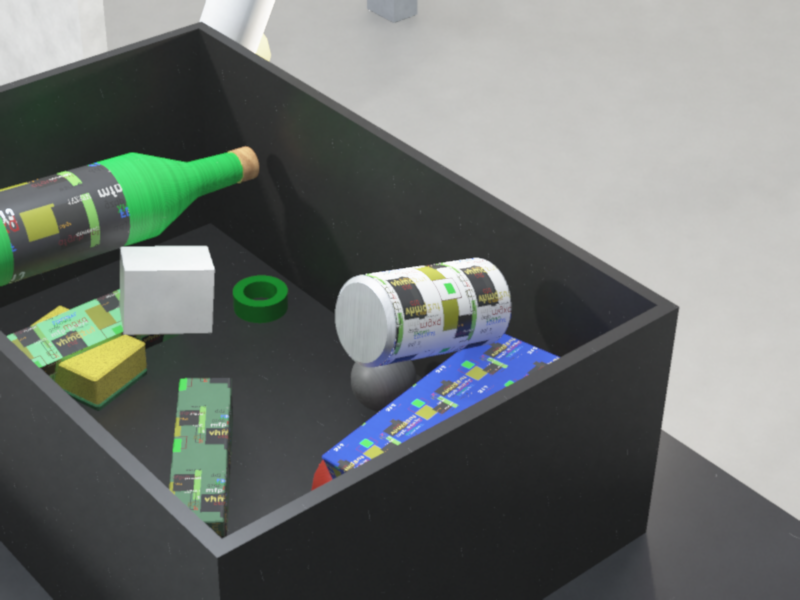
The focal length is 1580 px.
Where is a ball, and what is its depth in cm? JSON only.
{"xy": [382, 383], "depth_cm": 132.8}
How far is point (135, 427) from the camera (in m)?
1.342
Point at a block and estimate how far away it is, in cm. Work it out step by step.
Position in the image: (166, 290)
Endpoints: (120, 291), (213, 289)
Size in the image = √((213 − 120)² + (291 − 289)²) = 93 px
Physical size ≈ 7.9 cm
Distance from the camera = focal length × physical size ÷ size in the image = 1580 × 7.9 ÷ 93 = 134.2 cm
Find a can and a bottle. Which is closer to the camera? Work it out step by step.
Can: at (422, 311), depth ≈ 111.3 cm
Bottle: at (104, 207), depth ≈ 132.5 cm
Comparison: 111.3 < 132.5
Closer to the camera: can
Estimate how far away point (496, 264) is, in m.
1.257
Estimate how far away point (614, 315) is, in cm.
116.7
